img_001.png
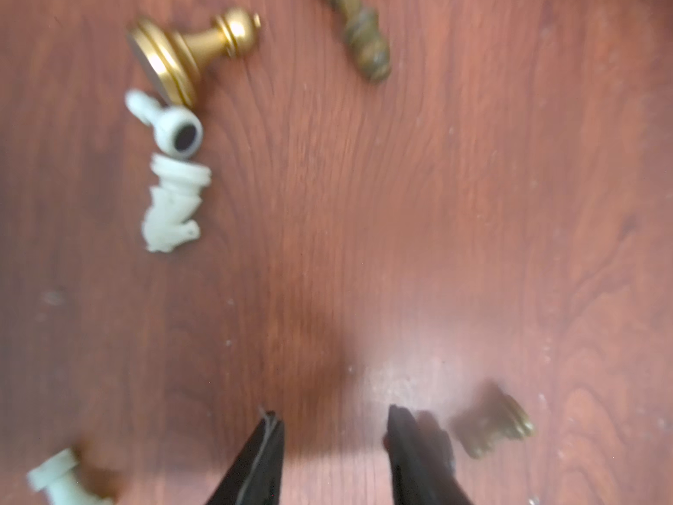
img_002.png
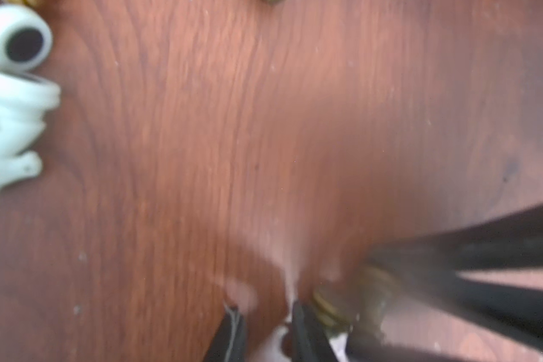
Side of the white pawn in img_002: left.
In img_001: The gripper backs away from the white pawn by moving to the right.
